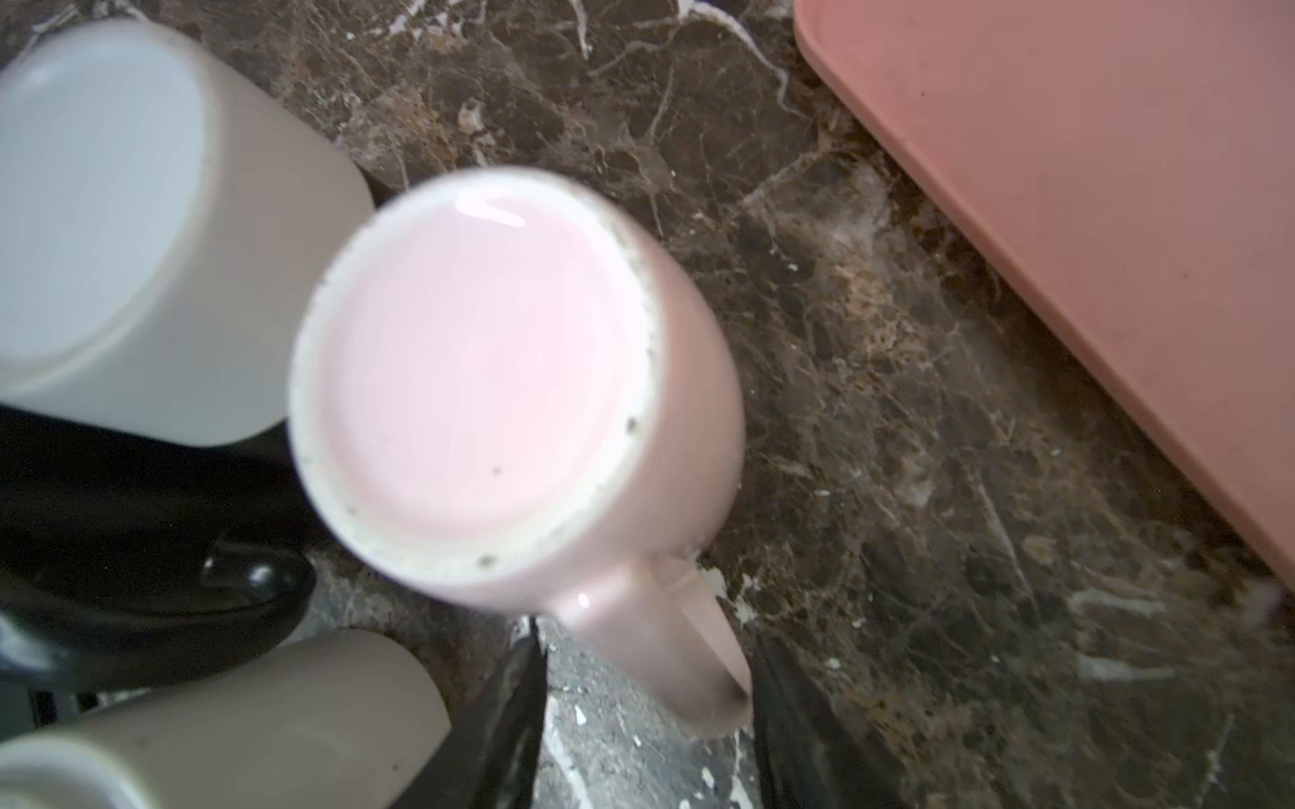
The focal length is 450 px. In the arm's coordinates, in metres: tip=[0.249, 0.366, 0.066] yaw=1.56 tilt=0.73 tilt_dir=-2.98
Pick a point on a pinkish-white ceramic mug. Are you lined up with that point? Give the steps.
Pinkish-white ceramic mug: pixel (514, 397)
Going straight down, the gripper lands at: (668, 609)
Error right in the image ≈ -0.008 m
Error up in the image ≈ 0.041 m
Image right, in the arm's axes = (cos(yaw), sin(yaw)) = (cos(1.56), sin(1.56)) = (0.011, 1.000)
Image up, in the arm's axes = (-sin(yaw), cos(yaw)) = (-1.000, 0.011)
Move = error right · image right + error up · image up = -0.008 · (0.011, 1.000) + 0.041 · (-1.000, 0.011) = (-0.041, -0.008) m
Target = tip + move = (0.249, 0.366) + (-0.041, -0.008) = (0.208, 0.358) m
Length of the move = √((-0.041)² + (-0.008)²) = 0.042 m
Lined up (within 0.02 m)? 0.042 ≥ 0.02, so no
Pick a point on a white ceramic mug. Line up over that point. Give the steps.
White ceramic mug: pixel (182, 206)
Going straight down, the gripper lands at: (668, 609)
Error right in the image ≈ -0.066 m
Error up in the image ≈ 0.072 m
Image right, in the arm's axes = (cos(yaw), sin(yaw)) = (cos(1.56), sin(1.56)) = (0.011, 1.000)
Image up, in the arm's axes = (-sin(yaw), cos(yaw)) = (-1.000, 0.011)
Move = error right · image right + error up · image up = -0.066 · (0.011, 1.000) + 0.072 · (-1.000, 0.011) = (-0.073, -0.065) m
Target = tip + move = (0.249, 0.366) + (-0.073, -0.065) = (0.176, 0.301) m
Length of the move = √((-0.073)² + (-0.065)²) = 0.098 m
Lined up already (within 0.02 m)? 0.098 ≥ 0.02, so no
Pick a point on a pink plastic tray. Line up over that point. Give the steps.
Pink plastic tray: pixel (1090, 127)
Going straight down, the gripper lands at: (668, 609)
Error right in the image ≈ 0.146 m
Error up in the image ≈ 0.145 m
Image right, in the arm's axes = (cos(yaw), sin(yaw)) = (cos(1.56), sin(1.56)) = (0.011, 1.000)
Image up, in the arm's axes = (-sin(yaw), cos(yaw)) = (-1.000, 0.011)
Move = error right · image right + error up · image up = 0.146 · (0.011, 1.000) + 0.145 · (-1.000, 0.011) = (-0.143, 0.148) m
Target = tip + move = (0.249, 0.366) + (-0.143, 0.148) = (0.106, 0.514) m
Length of the move = √((-0.143)² + 0.148²) = 0.206 m
Lined up already (within 0.02 m)? 0.206 ≥ 0.02, so no
